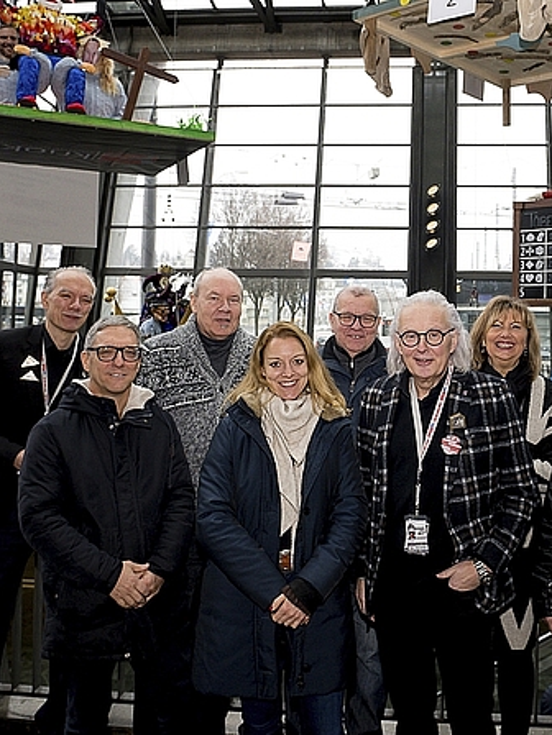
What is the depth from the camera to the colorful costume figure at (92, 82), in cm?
295.9
